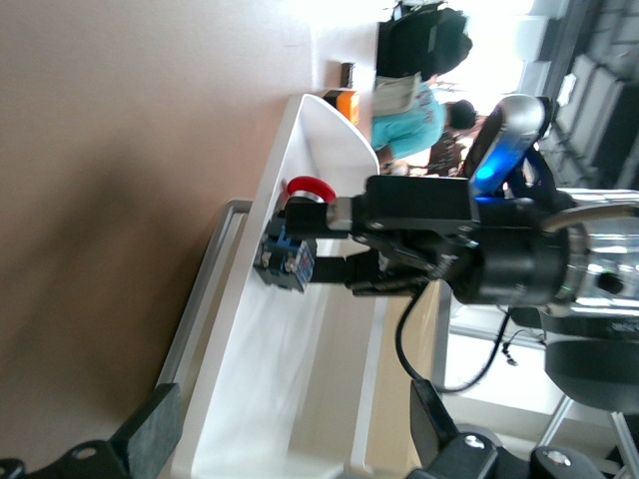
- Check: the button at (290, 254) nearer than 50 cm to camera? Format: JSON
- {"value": true}
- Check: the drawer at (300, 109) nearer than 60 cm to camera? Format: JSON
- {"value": true}
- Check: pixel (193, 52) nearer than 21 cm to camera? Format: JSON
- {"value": false}
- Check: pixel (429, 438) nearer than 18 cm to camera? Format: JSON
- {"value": true}
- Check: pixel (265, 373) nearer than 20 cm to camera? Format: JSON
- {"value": false}
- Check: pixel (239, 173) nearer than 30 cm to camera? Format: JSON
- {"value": false}
